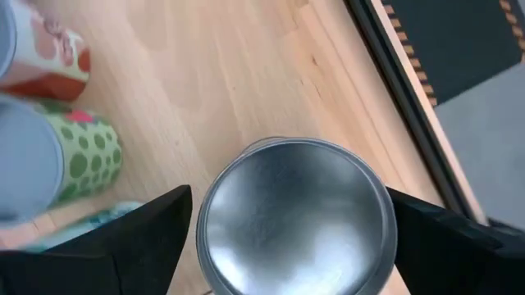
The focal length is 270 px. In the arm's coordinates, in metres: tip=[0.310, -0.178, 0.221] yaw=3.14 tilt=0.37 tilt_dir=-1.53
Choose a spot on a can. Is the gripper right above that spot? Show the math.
Can: pixel (295, 216)
Where the gripper would land: (286, 194)
Error right in the image ≈ 0.002 m
Error up in the image ≈ -0.004 m
Image right, in the arm's axes = (cos(yaw), sin(yaw)) = (cos(3.14), sin(3.14)) = (-1.000, 0.002)
Image up, in the arm's axes = (-sin(yaw), cos(yaw)) = (-0.002, -1.000)
Move = error right * image right + error up * image up = 0.002 * (-1.000, 0.002) + (-0.004) * (-0.002, -1.000) = (-0.002, 0.004) m
Target = tip + move = (0.310, -0.178) + (-0.002, 0.004) = (0.308, -0.174) m
Distance to move = sqrt((-0.002)^2 + 0.004^2) = 0.004 m
Lined up (within 0.02 m)? 0.004 < 0.02, so yes
